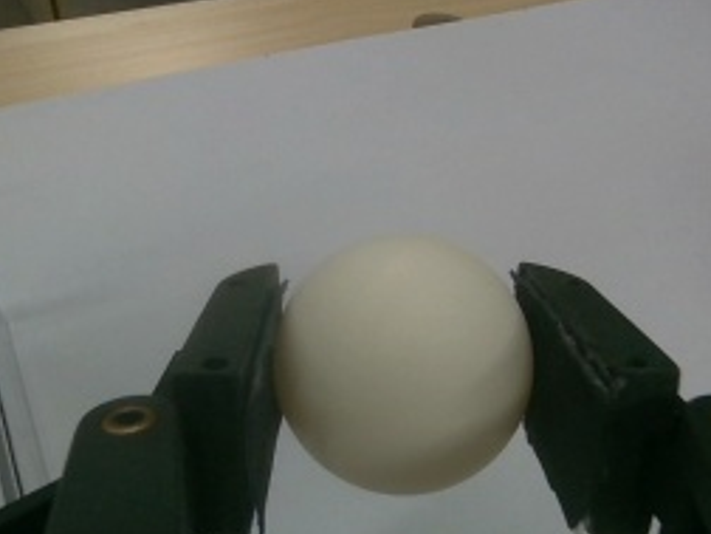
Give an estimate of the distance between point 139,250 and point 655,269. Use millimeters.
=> 230
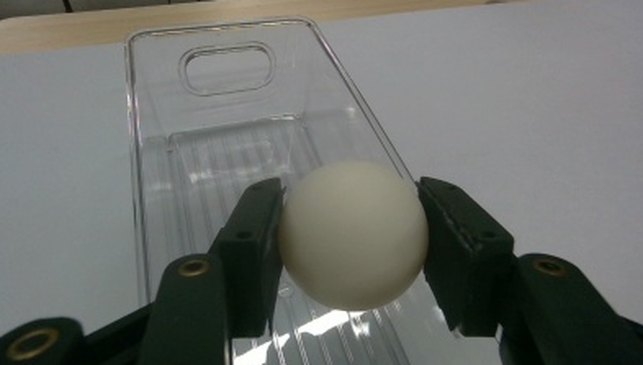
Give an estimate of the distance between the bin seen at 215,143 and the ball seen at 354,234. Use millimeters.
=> 183
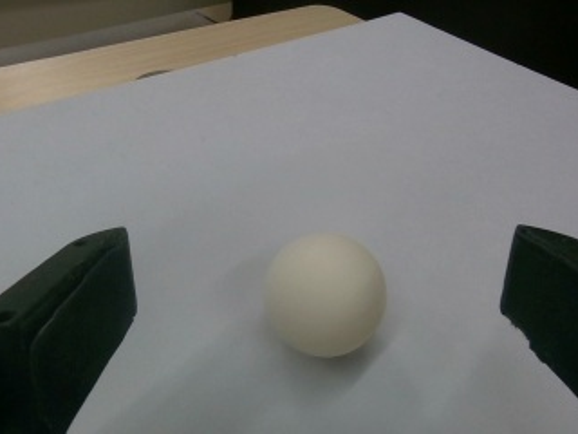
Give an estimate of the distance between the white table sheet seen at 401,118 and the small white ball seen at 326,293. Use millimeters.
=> 168
